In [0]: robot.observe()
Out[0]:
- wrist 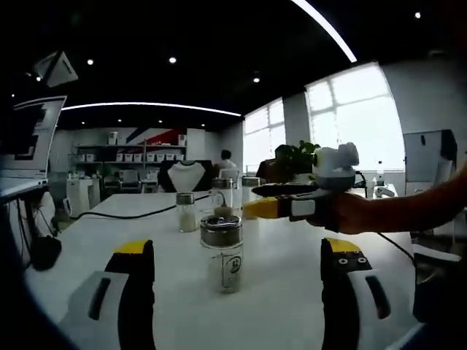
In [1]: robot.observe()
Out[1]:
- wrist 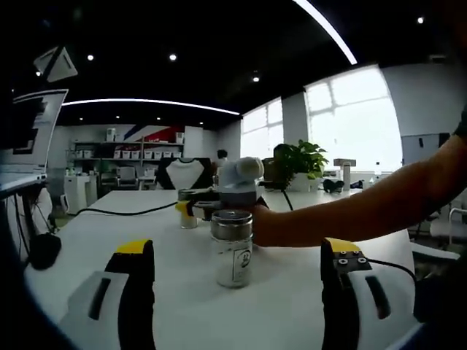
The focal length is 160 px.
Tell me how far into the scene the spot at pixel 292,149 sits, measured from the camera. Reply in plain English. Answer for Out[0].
The depth of the spot at pixel 292,149 is 1.04 m.

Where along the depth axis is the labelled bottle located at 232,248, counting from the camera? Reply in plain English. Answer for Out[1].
Seen from the camera, the labelled bottle located at 232,248 lies at a depth of 0.14 m.

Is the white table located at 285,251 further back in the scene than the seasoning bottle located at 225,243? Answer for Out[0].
Yes

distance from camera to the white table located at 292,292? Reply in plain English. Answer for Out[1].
The camera sees the white table located at 292,292 at a depth of 0.13 m.

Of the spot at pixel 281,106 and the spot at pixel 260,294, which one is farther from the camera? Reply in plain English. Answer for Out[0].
Comparing the spot at pixel 260,294 with the spot at pixel 281,106, the object at greater depth is the spot at pixel 281,106.

